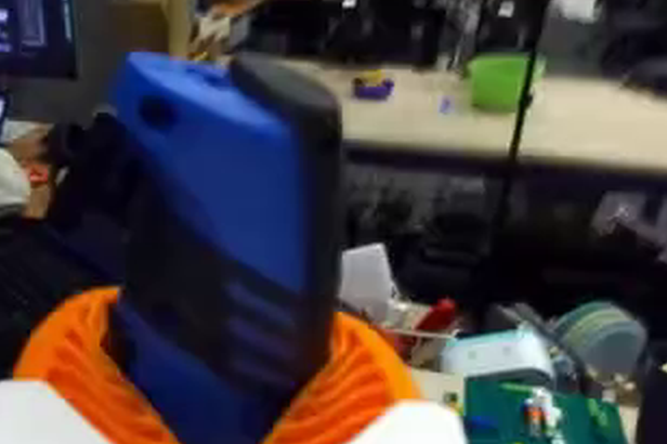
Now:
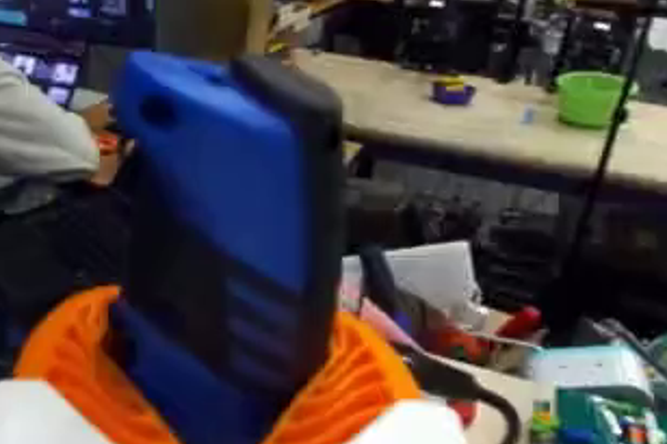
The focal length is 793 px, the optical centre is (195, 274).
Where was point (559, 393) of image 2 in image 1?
[468, 381]
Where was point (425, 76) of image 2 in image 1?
[347, 73]
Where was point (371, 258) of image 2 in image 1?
hidden
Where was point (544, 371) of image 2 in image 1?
[456, 361]
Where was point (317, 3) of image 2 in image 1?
[239, 6]
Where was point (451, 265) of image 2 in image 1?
[367, 267]
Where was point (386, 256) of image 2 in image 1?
hidden
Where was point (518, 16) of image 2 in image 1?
[434, 2]
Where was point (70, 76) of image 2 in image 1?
out of view
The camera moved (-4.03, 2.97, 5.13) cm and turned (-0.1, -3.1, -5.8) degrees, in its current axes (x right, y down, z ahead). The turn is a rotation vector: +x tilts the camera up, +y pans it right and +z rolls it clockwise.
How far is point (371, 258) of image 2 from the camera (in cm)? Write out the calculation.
In image 1: hidden, so can't triangulate
Depth by eye ≈ 112.5 cm
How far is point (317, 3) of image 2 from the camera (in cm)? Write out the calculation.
In image 1: (239, 6)
Lens distortion: small
Corrected for the turn = (239, 6) rotated by (0.1, 3.1, 5.8) degrees = (309, 11)
Shift in x = 309 − 317 = -8 px, too small to triangulate
Depth by eye ≈ 447.6 cm
